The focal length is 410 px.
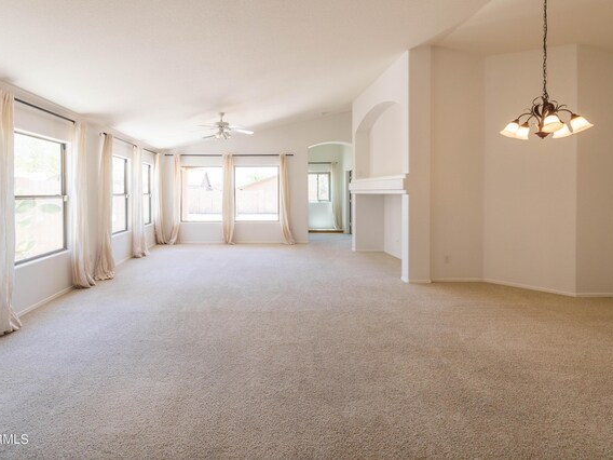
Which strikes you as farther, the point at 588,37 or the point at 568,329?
the point at 588,37

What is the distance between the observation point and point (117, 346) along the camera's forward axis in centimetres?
344

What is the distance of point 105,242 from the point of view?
6.43 meters

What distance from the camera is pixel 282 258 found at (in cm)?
824

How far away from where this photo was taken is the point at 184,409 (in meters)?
2.40

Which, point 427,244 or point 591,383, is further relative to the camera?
point 427,244

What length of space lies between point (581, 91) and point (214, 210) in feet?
27.7

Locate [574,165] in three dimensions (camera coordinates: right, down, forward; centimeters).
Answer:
(338, -81, 526)

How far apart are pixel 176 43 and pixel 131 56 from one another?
1.61ft

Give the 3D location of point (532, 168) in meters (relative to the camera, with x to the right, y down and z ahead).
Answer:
(3.04, -0.82, 5.61)

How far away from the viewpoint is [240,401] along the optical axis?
8.23ft

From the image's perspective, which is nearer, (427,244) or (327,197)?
(427,244)

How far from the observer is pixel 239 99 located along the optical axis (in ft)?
22.6

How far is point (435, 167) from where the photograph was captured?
6090 mm

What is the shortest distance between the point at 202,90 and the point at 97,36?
2.47 meters

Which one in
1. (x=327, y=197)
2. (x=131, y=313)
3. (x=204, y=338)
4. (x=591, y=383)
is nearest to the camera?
(x=591, y=383)

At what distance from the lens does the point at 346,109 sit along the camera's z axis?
10.2 m

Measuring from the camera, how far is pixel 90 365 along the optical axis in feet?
9.94

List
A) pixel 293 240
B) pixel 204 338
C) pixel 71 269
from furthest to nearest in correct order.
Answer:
pixel 293 240 → pixel 71 269 → pixel 204 338

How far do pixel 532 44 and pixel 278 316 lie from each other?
15.7ft

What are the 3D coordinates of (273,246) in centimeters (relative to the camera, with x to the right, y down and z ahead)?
(-82, 41, 1017)

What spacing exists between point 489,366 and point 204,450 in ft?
6.94

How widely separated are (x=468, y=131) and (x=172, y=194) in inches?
298
